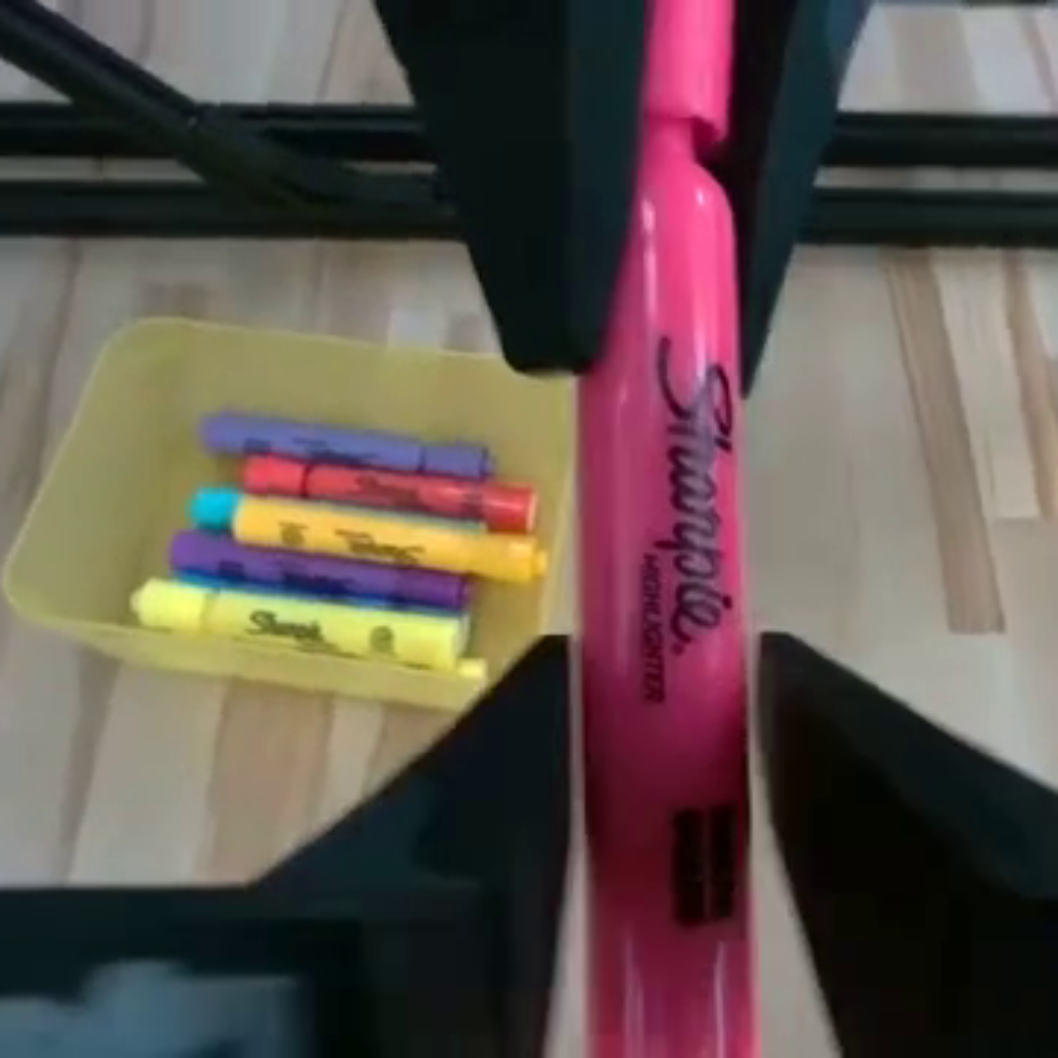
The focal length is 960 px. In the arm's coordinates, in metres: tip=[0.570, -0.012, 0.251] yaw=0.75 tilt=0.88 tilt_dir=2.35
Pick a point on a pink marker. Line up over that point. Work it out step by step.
Pink marker: at (659, 398)
Going straight down, the gripper lands at: (683, 686)
Offset right in the picture ≈ -0.003 m
Offset up in the picture ≈ 0.018 m
Picture right, in the arm's axes = (cos(yaw), sin(yaw)) = (cos(0.75), sin(0.75)) = (0.732, 0.682)
Picture up, in the arm's axes = (-sin(yaw), cos(yaw)) = (-0.682, 0.732)
Move = offset right · picture right + offset up · picture up = -0.003 · (0.732, 0.682) + 0.018 · (-0.682, 0.732) = (-0.014, 0.011) m
Target = tip + move = (0.570, -0.012) + (-0.014, 0.011) = (0.556, -0.001) m
Length of the move = √((-0.014)² + 0.011²) = 0.018 m
Lined up already (within 0.02 m)? 0.018 < 0.02, so yes
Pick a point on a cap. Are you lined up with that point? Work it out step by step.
Cap: at (168, 603)
Going straight down, the gripper lands at: (683, 686)
Offset right in the picture ≈ -0.173 m
Offset up in the picture ≈ 0.109 m
Picture right, in the arm's axes = (cos(yaw), sin(yaw)) = (cos(0.75), sin(0.75)) = (0.732, 0.682)
Picture up, in the arm's axes = (-sin(yaw), cos(yaw)) = (-0.682, 0.732)
Move = offset right · picture right + offset up · picture up = -0.173 · (0.732, 0.682) + 0.109 · (-0.682, 0.732) = (-0.201, -0.038) m
Target = tip + move = (0.570, -0.012) + (-0.201, -0.038) = (0.369, -0.050) m
Length of the move = √((-0.201)² + (-0.038)²) = 0.205 m
Lined up (within 0.02 m)? 0.205 ≥ 0.02, so no
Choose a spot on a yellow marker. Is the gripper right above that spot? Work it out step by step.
Yellow marker: at (318, 627)
Going straight down, the gripper lands at: (683, 686)
Offset right in the picture ≈ -0.117 m
Offset up in the picture ≈ 0.101 m
Picture right, in the arm's axes = (cos(yaw), sin(yaw)) = (cos(0.75), sin(0.75)) = (0.732, 0.682)
Picture up, in the arm's axes = (-sin(yaw), cos(yaw)) = (-0.682, 0.732)
Move = offset right · picture right + offset up · picture up = -0.117 · (0.732, 0.682) + 0.101 · (-0.682, 0.732) = (-0.155, -0.006) m
Target = tip + move = (0.570, -0.012) + (-0.155, -0.006) = (0.415, -0.018) m
Length of the move = √((-0.155)² + (-0.006)²) = 0.155 m
Lined up (within 0.02 m)? 0.155 ≥ 0.02, so no
